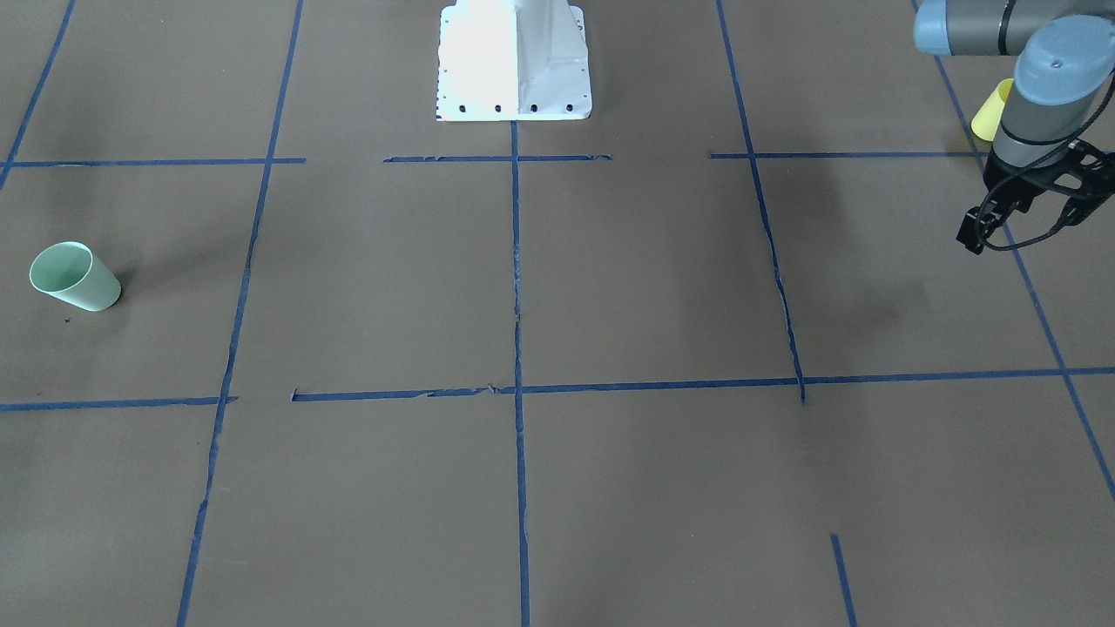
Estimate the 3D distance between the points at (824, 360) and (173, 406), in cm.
90.4
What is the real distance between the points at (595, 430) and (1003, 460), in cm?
55.6
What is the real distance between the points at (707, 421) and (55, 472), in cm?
84.6
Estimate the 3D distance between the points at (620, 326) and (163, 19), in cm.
99.0
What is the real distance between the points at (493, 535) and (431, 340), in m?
0.28
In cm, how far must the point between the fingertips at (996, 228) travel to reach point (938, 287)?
11.8
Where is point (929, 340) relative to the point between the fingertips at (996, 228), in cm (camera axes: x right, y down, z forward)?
-6.7, 15.8, 4.6
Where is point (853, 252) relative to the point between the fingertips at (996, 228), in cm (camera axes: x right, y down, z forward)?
-15.0, 2.1, 10.6
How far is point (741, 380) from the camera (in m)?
0.85
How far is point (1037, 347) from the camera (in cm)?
89.4
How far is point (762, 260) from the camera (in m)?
0.94
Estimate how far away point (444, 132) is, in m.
1.01
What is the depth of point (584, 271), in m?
0.92
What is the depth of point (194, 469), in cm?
77.7
